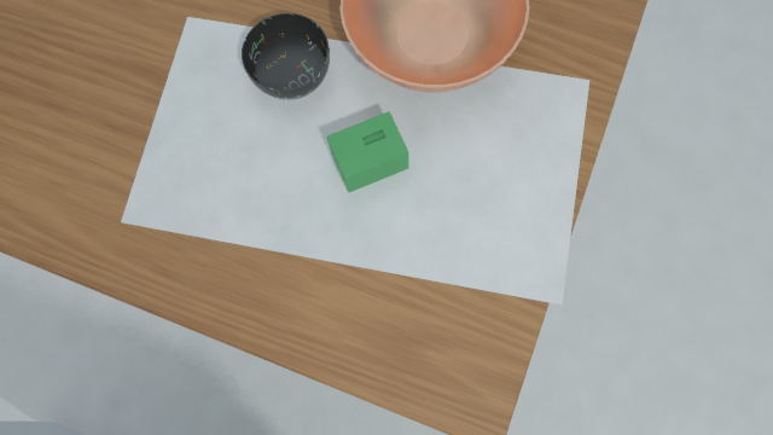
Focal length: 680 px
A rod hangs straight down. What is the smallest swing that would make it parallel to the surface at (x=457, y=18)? approx. 89°
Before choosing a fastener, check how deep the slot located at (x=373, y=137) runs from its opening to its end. approx. 0.005 m
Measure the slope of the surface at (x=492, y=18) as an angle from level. approx. 37°
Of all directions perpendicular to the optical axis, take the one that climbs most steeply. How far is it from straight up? approx. 73°
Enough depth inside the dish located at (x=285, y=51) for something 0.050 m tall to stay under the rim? no
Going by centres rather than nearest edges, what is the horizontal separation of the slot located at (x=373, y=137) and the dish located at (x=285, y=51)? approx. 0.143 m
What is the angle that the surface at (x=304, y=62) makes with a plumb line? approx. 90°
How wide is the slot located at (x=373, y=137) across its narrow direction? approx. 0.009 m
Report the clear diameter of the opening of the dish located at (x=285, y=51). approx. 0.092 m
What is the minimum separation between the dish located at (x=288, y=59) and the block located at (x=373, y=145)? approx. 0.067 m
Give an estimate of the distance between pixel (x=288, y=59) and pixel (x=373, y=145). approx. 0.164 m
